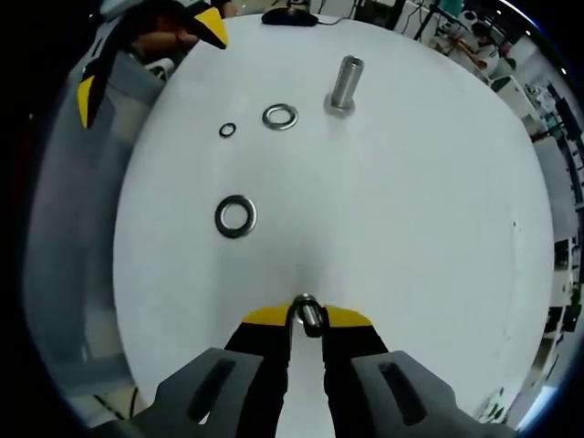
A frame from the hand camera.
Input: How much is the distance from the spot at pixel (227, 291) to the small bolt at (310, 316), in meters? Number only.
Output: 0.069
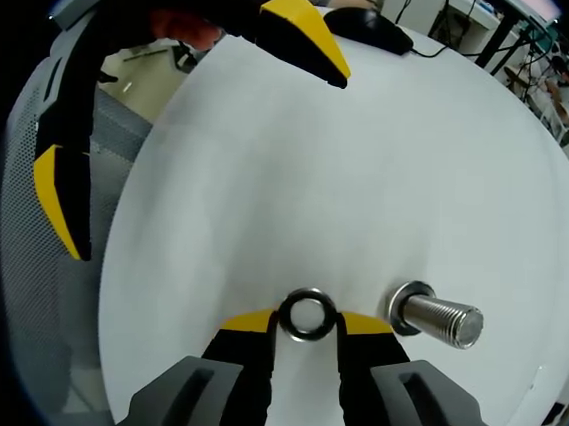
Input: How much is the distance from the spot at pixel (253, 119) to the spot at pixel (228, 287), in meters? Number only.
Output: 0.125
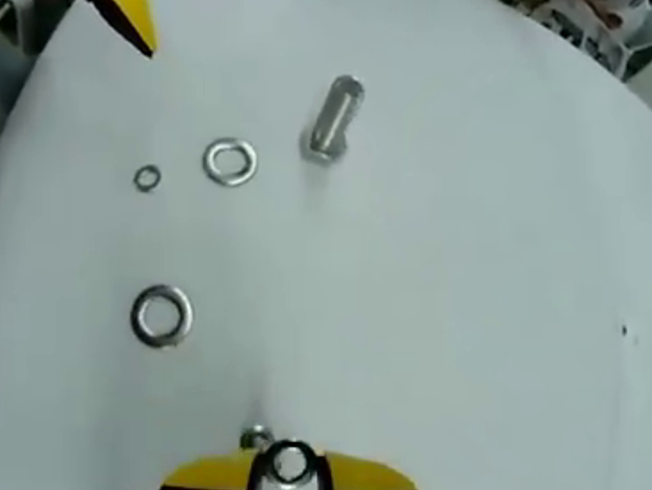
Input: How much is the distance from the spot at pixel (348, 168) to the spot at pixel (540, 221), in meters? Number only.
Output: 0.186
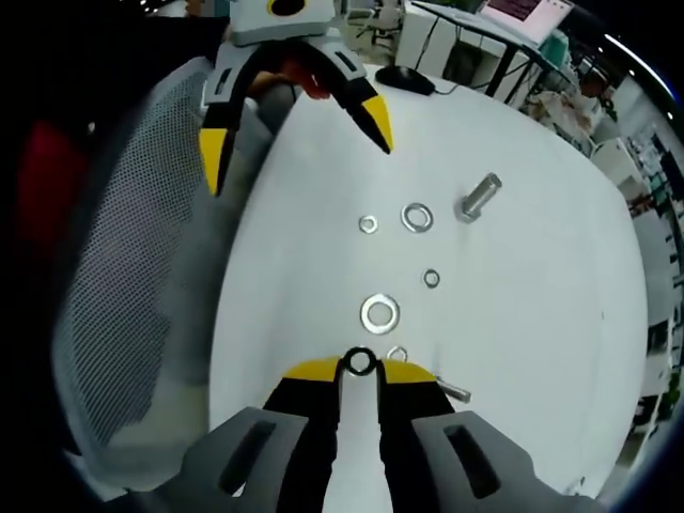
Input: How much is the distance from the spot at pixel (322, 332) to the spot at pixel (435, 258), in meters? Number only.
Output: 0.131
